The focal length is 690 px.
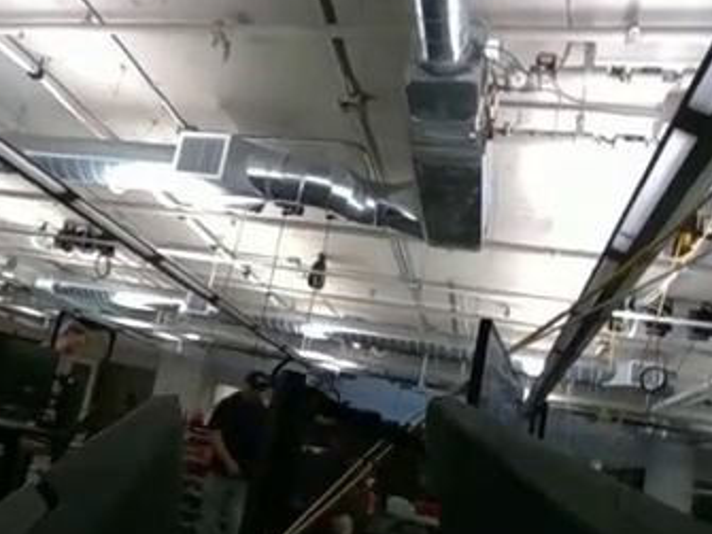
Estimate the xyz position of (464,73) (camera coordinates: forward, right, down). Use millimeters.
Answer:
(2744, 394, -729)

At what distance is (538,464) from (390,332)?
586.4 centimetres

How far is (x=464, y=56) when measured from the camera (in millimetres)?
2731

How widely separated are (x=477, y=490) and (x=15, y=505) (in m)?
0.055

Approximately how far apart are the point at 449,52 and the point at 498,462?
2.707 metres

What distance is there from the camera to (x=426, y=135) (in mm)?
3169

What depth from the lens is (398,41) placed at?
3132 mm

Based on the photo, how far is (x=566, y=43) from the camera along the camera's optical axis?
9.697 feet

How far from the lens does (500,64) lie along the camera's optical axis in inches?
119.90

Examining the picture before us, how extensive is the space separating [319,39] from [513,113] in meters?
0.969

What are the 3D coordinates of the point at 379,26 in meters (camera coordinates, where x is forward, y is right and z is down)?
(3.057, 0.085, -1.027)

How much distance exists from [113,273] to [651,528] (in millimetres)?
5892

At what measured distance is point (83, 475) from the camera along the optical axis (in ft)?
0.232

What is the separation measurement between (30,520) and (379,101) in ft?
11.884

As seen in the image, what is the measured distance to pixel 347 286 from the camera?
5.949 metres

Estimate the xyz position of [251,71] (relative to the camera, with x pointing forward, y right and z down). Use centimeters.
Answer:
(347.9, -53.4, -98.3)

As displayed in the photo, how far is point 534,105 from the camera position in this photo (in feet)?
10.545

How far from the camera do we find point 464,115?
2.984 metres
